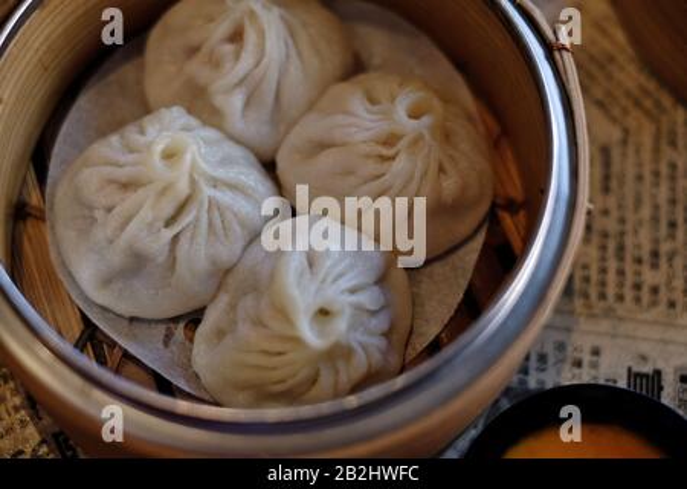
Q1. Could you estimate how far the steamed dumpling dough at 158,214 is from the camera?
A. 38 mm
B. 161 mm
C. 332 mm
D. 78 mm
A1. C.

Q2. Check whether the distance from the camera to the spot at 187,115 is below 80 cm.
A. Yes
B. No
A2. A.

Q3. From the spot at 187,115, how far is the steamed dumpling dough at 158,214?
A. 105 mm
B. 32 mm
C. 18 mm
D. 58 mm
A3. B.

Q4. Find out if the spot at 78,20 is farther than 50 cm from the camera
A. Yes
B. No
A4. B.

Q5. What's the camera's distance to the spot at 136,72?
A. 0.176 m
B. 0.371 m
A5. B.

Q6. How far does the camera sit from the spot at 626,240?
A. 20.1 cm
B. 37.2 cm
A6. B.

